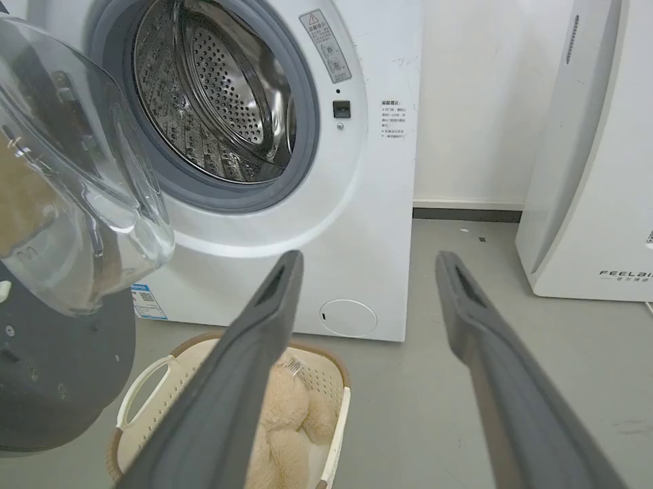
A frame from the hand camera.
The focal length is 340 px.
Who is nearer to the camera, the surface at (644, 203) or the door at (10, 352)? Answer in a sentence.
Between the surface at (644, 203) and the door at (10, 352), the one closer to the camera is the door at (10, 352).
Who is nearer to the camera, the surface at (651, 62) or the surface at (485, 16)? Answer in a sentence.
Between the surface at (651, 62) and the surface at (485, 16), the one closer to the camera is the surface at (651, 62).
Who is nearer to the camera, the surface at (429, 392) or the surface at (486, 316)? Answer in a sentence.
Between the surface at (429, 392) and the surface at (486, 316), the one closer to the camera is the surface at (486, 316).
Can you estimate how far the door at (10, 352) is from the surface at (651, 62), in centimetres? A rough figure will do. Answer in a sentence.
The distance of the surface at (651, 62) from the door at (10, 352) is about 75 centimetres.
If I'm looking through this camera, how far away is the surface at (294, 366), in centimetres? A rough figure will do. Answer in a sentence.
By my estimate, the surface at (294, 366) is 56 centimetres from the camera.
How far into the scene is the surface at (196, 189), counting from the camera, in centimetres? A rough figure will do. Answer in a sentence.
The surface at (196, 189) has a depth from the camera of 59 centimetres.
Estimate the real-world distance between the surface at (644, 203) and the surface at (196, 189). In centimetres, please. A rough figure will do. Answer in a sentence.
The direct distance between the surface at (644, 203) and the surface at (196, 189) works out to 79 centimetres.
